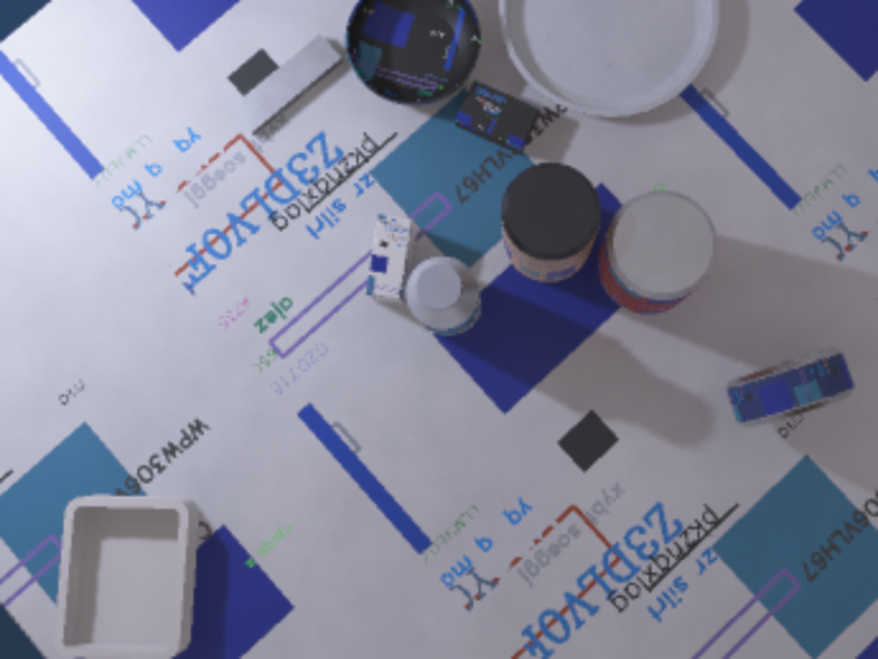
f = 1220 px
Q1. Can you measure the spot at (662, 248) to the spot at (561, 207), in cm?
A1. 7

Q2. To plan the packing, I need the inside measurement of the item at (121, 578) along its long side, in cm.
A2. 10

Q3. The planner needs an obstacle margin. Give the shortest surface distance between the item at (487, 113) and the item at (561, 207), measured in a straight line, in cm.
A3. 3

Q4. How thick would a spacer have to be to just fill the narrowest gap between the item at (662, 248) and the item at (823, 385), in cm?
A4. 6

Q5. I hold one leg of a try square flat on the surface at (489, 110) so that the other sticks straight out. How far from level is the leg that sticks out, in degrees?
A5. 90

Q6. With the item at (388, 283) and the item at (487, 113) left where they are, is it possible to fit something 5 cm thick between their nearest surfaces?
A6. yes

